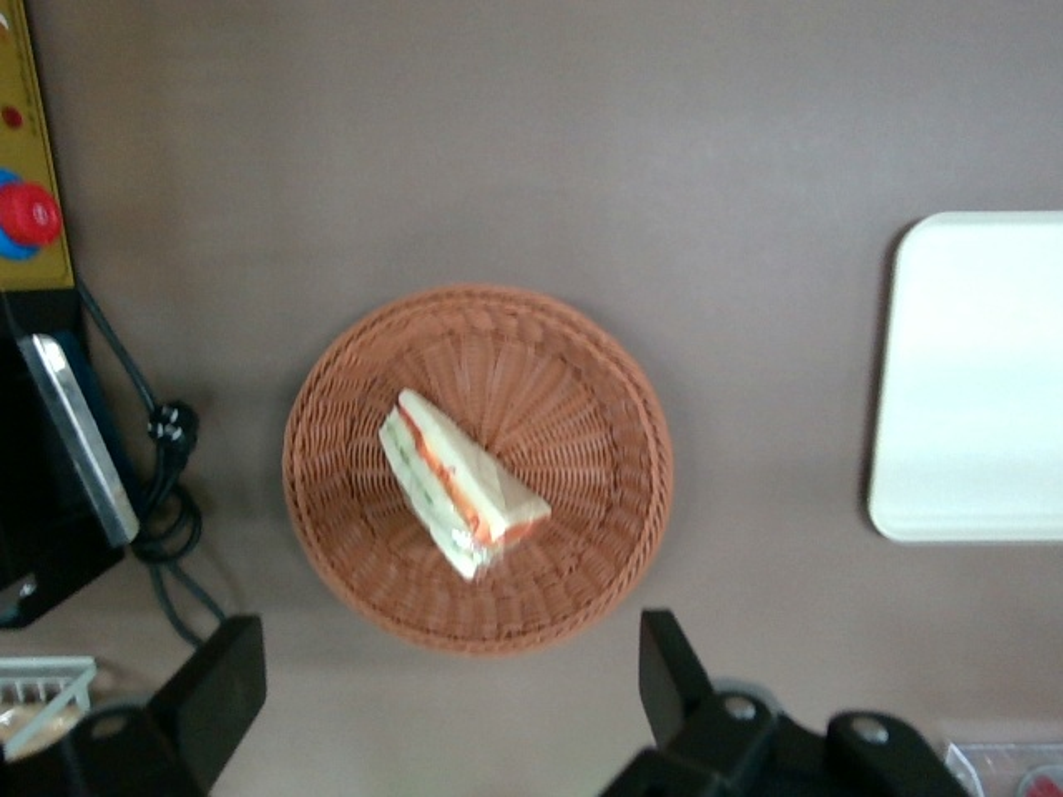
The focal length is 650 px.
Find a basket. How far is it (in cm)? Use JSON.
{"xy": [342, 548], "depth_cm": 51.7}
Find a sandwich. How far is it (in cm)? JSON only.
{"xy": [457, 484], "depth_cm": 43.8}
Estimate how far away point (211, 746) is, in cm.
11.8
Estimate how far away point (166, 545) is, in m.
0.552
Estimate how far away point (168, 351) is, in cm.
51.7
